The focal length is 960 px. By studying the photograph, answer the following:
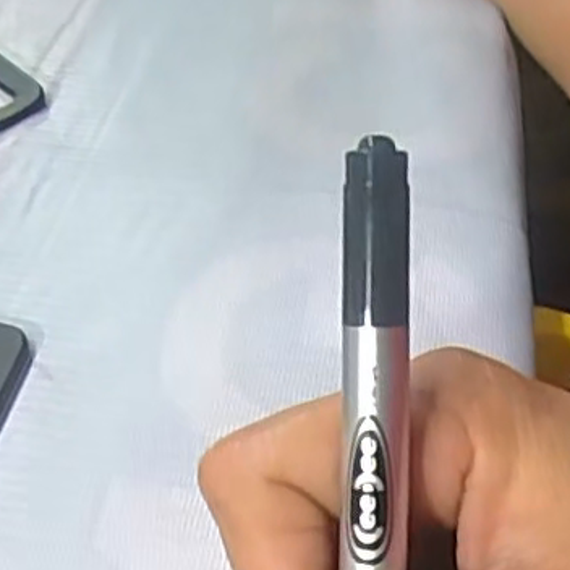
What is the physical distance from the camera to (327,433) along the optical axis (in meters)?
0.15

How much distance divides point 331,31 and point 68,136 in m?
0.12

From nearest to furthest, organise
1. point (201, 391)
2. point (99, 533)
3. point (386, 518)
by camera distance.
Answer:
point (386, 518), point (99, 533), point (201, 391)

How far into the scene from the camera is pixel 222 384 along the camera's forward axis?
0.812ft

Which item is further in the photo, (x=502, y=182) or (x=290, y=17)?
(x=290, y=17)

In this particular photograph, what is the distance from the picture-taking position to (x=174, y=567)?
0.21m

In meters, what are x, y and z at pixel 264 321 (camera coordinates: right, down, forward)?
(-0.006, 0.010, 0.262)

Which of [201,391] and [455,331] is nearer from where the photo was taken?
[201,391]

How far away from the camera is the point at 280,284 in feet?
0.89

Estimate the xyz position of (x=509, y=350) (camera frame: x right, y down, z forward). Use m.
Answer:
(0.063, 0.019, 0.268)

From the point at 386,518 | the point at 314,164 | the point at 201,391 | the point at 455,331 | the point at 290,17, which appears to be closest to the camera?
the point at 386,518

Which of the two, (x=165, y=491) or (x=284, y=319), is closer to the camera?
(x=165, y=491)

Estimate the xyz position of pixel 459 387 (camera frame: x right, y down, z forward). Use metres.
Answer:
(0.028, 0.017, 0.155)

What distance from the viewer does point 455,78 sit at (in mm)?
346

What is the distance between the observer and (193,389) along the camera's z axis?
246mm

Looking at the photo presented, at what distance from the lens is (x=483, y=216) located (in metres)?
0.30

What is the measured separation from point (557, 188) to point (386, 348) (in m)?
0.46

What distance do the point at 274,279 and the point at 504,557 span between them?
138mm

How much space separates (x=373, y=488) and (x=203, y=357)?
0.12 m

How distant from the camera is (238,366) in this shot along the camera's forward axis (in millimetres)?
252

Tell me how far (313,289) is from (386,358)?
13.0cm

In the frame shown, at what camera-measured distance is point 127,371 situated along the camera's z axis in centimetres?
24.9

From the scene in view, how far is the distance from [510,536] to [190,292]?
0.464ft
